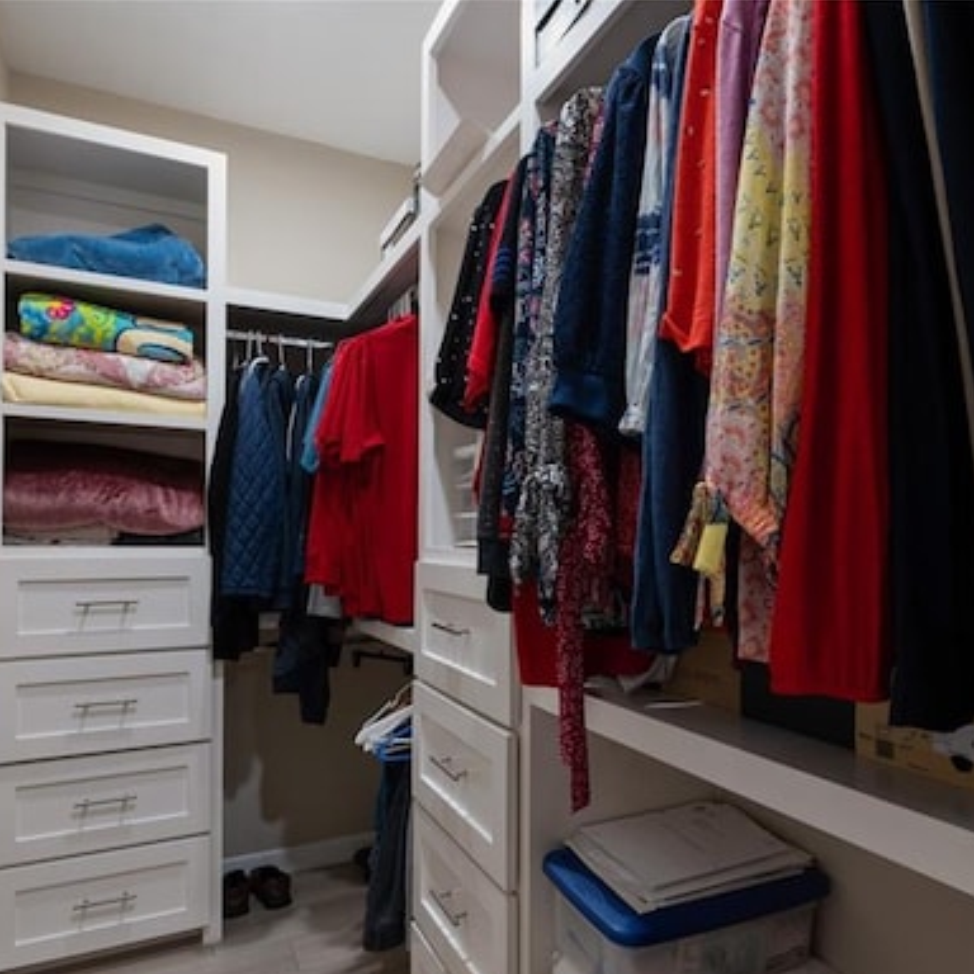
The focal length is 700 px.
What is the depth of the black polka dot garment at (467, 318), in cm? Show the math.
Edges: (489, 189), (464, 426)
Real size ≈ 37.3 cm
Size in pixels = √((489 − 464)² + (426 − 189)²) = 238 px
Depth = focal length × real size / size in pixels = 700 × 37.3 / 238 = 109.7 cm
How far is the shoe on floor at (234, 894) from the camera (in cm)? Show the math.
Edges: (236, 869), (236, 918)
Real size ≈ 14.8 cm
Size in pixels = 918 − 869 = 49 px
Depth = focal length × real size / size in pixels = 700 × 14.8 / 49 = 211.4 cm
